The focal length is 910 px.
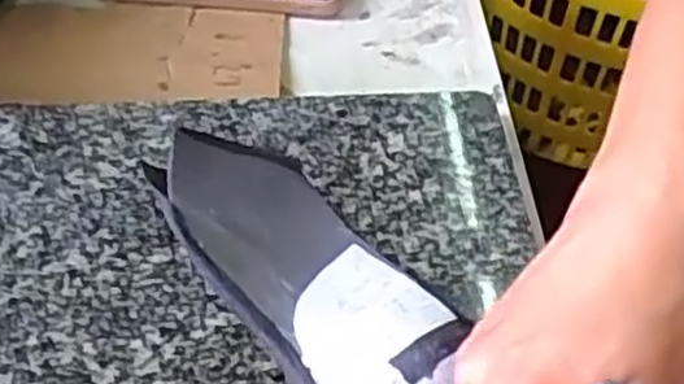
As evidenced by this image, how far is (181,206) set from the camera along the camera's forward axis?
408 mm

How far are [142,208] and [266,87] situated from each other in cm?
12.4

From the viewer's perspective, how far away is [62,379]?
0.374m

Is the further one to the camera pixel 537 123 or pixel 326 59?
pixel 537 123

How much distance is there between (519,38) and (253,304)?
500 millimetres

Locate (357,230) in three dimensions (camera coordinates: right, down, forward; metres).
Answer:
(0.007, 0.018, 0.434)

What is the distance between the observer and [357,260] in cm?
40.7

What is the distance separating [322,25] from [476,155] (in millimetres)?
159

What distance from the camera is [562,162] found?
0.908 metres

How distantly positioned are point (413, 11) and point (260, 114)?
0.509 feet

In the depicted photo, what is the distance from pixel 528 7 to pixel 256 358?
49.6 centimetres

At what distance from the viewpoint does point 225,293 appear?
0.396m

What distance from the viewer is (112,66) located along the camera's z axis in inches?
21.25

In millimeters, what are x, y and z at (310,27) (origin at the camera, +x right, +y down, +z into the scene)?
(-19, -102, 576)

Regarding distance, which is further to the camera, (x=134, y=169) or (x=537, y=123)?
(x=537, y=123)

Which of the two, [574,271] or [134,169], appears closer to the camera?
[574,271]

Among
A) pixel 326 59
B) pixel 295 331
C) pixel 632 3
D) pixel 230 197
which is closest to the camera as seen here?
pixel 295 331

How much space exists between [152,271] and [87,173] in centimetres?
7.5

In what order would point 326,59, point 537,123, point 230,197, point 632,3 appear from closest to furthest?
point 230,197
point 326,59
point 632,3
point 537,123

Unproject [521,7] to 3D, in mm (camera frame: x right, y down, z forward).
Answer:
(153, -157, 786)

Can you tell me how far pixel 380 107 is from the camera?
0.497 m

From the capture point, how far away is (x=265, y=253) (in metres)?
0.409

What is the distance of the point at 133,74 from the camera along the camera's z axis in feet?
1.756
